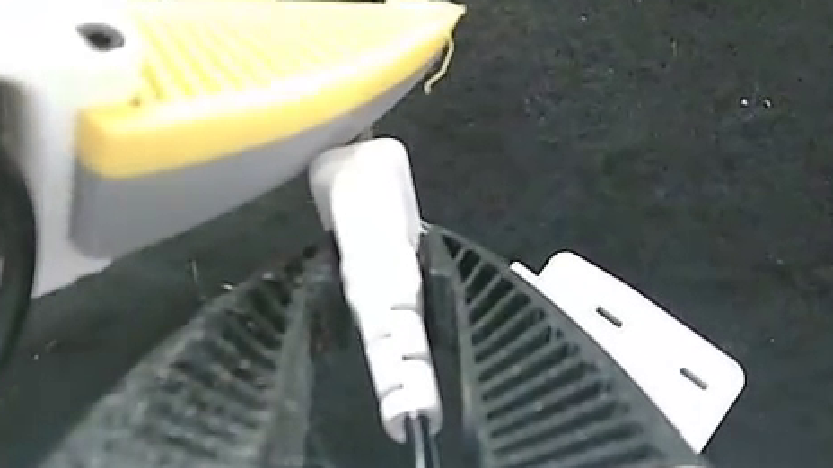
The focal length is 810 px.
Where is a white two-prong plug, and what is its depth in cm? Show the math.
Position in the image: (376, 293)
Endpoints: (351, 146), (436, 431)
Size in the image = sqrt((436 - 351)^2 + (431 - 146)^2) = 297 px
Real size ≈ 4.0 cm
Distance = focal length * real size / size in the image = 810 * 4.0 / 297 = 10.9 cm
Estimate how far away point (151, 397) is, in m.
0.088
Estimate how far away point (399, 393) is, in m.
0.107
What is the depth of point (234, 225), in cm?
20.9
